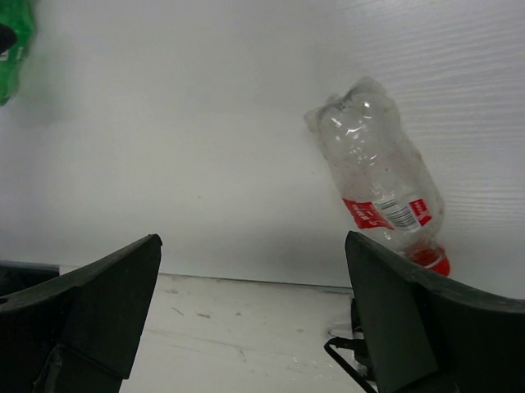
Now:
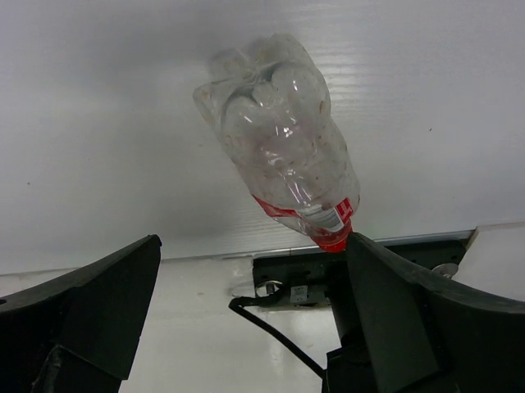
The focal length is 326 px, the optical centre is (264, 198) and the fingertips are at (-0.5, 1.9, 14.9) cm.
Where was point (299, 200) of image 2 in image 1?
[374, 190]
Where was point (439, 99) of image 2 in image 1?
out of view
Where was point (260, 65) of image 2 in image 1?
[346, 93]
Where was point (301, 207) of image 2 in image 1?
[377, 198]
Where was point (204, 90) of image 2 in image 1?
[311, 111]
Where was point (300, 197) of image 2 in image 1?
[374, 188]
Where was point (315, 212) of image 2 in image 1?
[389, 204]
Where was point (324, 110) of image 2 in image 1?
[388, 114]
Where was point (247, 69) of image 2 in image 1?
[339, 97]
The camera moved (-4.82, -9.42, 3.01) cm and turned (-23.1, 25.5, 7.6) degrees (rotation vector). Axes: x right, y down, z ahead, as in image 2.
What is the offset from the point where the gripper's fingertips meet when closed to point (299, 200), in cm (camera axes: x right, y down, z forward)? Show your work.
Match in image 1: (374, 190)
Lens distortion: small
With the camera's turn undone = (374, 190) rotated by (23.1, -25.5, -7.6) degrees = (215, 45)
Parallax in y = 45 − 200 = -155 px
Pixels from centre = 45 − 198 = -153 px
Depth = (focal length × move down − pixels from centre × move ahead) / parallax = (326 × (-9.42) − (-153) × 3.01) / (-155) = (-3070.92 − (-460.53)) / (-155) = -2610.39 / (-155) = 16.8 cm
Right of the camera = (x − centre x) × depth / focal length = (299 − 264) × 16.8 / 326 = 1.8 cm
Down from the camera = (y − centre y) × depth / focal length = (200 − 198) × 16.8 / 326 = 0.1 cm
From the fingertips = (right, down, depth) − fingertips = (1.8, 0.1, 16.8) − (-0.5, 1.9, 14.9) = (2.3, -1.8, 1.9) cm
If I closed now, would that point be between the fingertips? no
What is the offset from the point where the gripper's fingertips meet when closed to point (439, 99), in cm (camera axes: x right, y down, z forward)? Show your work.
Match in image 1: out of view, so can't triangulate
Depth by eye ≈ 21.0 cm
Right of the camera ≈ 11.5 cm
Down from the camera ≈ -6.5 cm
From the fingertips = (right, down, depth) − fingertips = (11.5, -6.5, 21.0) − (-0.5, 1.9, 14.9) = (12.0, -8.4, 6.1) cm
If I closed now, would that point be between the fingertips? no
